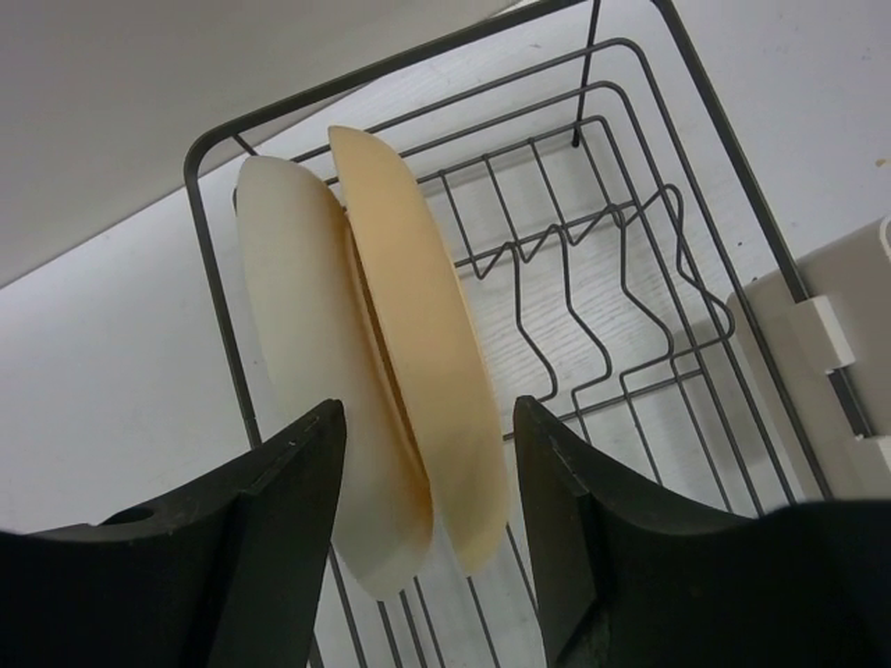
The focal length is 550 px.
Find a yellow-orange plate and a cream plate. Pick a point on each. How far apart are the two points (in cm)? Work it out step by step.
Yellow-orange plate: at (418, 320), depth ≈ 15.8 cm
Cream plate: at (298, 347), depth ≈ 15.8 cm
Offset across the image ≈ 3.5 cm
Depth offset = 15.8 − 15.8 = 0.0 cm
Total distance = √(offset across the image² + depth offset²) = √(3.5² + 0.0²) = 3.5 cm
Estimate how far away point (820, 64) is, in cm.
35.1
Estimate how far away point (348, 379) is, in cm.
15.8
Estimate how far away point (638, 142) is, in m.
0.36
